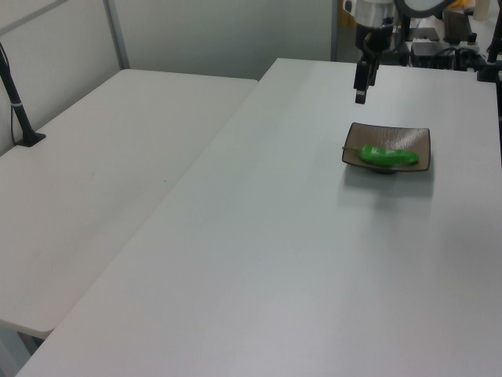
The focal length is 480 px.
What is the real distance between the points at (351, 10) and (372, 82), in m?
0.188
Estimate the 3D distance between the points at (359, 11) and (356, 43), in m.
0.072
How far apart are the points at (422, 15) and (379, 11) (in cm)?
11.7
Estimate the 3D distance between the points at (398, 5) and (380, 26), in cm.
10.4
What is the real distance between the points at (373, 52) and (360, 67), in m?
0.043
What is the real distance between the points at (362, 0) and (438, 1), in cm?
17.8
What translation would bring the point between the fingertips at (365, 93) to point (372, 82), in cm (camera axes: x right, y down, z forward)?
2.2, -3.2, 2.3
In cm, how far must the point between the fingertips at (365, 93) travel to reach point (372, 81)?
4.6
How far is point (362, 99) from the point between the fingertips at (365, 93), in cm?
5.8
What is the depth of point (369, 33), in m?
0.994
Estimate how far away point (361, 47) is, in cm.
101.0
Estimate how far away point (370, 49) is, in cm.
100.0
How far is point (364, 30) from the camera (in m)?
0.989
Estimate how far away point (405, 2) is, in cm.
83.5
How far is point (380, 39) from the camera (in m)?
0.985
